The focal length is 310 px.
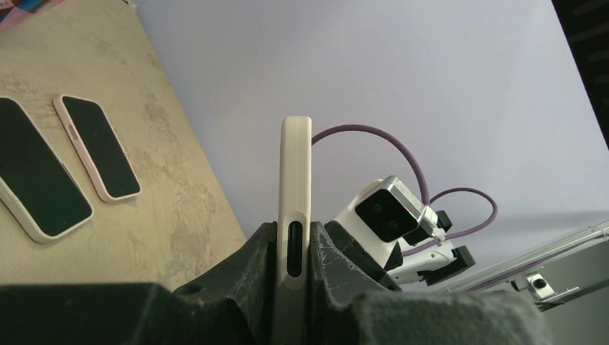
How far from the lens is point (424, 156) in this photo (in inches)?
31.11

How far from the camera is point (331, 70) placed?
0.784 metres

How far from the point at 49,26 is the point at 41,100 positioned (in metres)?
0.149

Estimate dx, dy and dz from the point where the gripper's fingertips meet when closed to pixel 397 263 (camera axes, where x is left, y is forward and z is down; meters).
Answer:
(-0.099, 0.170, 0.066)

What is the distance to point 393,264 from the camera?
311 millimetres

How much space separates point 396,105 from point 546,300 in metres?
0.603

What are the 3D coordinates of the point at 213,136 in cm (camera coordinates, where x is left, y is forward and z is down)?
(25.4, 81.9, -10.4)

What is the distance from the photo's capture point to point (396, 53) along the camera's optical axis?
0.769 meters

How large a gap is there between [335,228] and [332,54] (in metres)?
0.640

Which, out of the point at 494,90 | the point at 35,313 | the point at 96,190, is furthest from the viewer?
the point at 494,90

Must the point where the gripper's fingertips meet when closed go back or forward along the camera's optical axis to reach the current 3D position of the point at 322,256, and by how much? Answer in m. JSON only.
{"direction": "back", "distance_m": 0.052}

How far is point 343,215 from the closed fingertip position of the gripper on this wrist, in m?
0.126

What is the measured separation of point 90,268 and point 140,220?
0.117m

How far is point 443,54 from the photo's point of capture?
76.2 centimetres

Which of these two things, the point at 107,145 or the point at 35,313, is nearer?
the point at 35,313

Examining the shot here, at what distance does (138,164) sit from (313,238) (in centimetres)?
47.9

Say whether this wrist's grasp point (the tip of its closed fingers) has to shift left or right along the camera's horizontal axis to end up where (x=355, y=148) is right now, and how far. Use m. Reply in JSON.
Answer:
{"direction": "right", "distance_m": 0.126}

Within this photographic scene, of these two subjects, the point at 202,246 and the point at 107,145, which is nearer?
the point at 107,145

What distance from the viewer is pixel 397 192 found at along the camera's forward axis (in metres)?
0.243

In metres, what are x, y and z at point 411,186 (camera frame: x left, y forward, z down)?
(-0.263, 0.795, 0.028)

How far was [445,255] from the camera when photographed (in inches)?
17.59

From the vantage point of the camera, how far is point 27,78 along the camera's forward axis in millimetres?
363

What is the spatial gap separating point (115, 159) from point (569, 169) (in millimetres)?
988

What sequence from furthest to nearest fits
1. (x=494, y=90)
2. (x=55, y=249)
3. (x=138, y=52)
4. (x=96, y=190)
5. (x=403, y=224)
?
(x=494, y=90) > (x=138, y=52) > (x=96, y=190) > (x=55, y=249) > (x=403, y=224)

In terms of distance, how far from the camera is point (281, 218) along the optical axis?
0.371 feet

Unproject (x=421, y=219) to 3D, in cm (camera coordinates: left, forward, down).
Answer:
(-9.0, 24.5, 3.5)

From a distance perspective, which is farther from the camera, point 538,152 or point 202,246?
point 538,152
